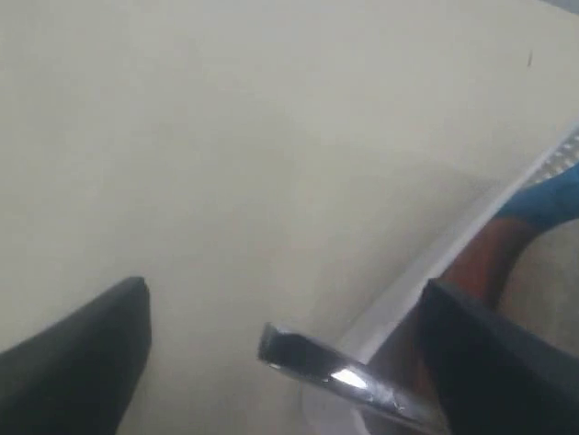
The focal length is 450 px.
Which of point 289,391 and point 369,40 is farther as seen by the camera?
point 369,40

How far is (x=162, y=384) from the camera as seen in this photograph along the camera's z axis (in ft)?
0.639

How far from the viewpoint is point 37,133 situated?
0.721 ft

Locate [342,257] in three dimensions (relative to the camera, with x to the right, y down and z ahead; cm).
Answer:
(2.8, 2.1, 24.0)

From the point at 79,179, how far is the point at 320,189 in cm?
12.3

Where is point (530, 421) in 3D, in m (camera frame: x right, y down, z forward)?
(0.036, 0.031, 0.070)

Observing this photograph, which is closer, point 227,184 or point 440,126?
point 227,184

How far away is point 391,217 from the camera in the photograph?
0.259 m

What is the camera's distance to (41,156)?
216 millimetres

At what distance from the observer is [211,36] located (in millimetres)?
271

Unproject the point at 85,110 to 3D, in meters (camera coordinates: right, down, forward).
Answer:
(-0.104, -0.055, 0.231)

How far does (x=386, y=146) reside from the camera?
0.277m

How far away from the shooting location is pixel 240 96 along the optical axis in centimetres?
26.1

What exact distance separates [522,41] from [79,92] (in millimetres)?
324

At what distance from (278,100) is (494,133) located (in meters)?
0.153

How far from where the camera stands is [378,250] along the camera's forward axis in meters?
0.248

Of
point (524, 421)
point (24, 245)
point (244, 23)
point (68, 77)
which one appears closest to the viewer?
point (524, 421)

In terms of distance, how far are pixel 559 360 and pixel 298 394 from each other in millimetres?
146

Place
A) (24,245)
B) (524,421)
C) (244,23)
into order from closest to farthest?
1. (524,421)
2. (24,245)
3. (244,23)

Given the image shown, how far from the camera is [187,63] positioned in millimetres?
259

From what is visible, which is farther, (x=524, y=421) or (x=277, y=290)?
(x=277, y=290)

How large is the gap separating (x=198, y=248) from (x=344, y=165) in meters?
0.099

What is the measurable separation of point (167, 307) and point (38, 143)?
10.1cm
